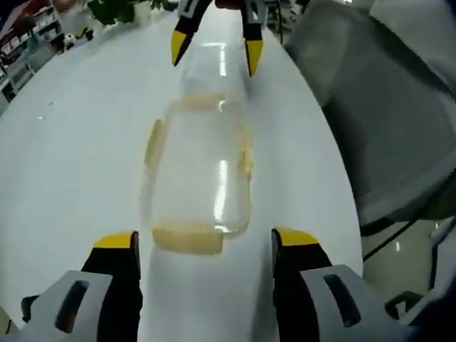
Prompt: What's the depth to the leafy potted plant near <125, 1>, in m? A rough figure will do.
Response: ~0.51 meters.

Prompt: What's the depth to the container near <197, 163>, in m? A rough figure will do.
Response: ~0.20 meters.

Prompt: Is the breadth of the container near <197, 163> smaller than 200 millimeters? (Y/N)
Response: Y.

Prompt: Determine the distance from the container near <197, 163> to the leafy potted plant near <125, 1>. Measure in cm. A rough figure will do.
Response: ~77 centimeters.

